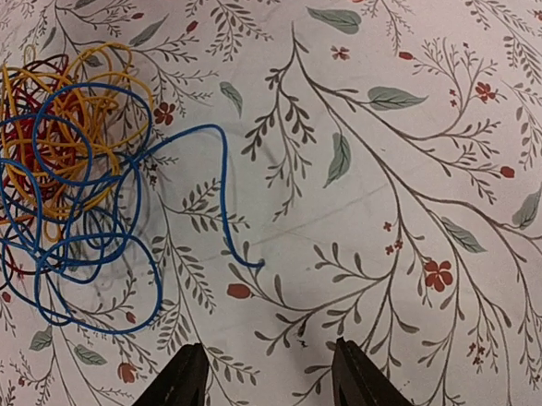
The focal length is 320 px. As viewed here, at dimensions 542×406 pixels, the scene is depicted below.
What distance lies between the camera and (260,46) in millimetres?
162

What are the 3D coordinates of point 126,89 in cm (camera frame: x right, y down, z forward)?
(-8.5, -6.7, 16.4)

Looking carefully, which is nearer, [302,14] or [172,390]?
[172,390]

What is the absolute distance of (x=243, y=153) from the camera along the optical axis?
0.500 feet

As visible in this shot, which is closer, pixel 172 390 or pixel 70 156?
pixel 172 390

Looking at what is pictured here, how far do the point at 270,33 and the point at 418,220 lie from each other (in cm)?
13.0

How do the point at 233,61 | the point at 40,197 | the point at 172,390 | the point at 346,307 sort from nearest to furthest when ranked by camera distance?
1. the point at 172,390
2. the point at 40,197
3. the point at 346,307
4. the point at 233,61

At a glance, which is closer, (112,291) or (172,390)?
(172,390)

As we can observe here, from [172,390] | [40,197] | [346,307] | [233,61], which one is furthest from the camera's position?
[233,61]

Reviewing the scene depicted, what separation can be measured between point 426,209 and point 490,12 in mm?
154

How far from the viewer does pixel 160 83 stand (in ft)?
0.55

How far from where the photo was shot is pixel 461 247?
132mm

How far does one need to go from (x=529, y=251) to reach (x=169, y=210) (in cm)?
19.0

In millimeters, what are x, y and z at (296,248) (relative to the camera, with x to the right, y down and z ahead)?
(12, 21, 142)

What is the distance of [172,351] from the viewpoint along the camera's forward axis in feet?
0.46

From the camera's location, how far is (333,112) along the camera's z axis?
15.1 cm

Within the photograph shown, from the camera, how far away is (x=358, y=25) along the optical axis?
0.16 metres

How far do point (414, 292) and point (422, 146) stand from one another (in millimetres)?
71

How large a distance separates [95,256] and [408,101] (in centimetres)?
18.6

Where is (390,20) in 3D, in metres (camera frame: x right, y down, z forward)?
(0.072, -0.108, 0.157)

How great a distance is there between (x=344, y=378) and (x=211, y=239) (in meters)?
0.09

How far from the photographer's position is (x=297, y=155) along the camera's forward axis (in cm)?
14.9

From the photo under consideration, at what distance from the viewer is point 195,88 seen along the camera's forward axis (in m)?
0.16
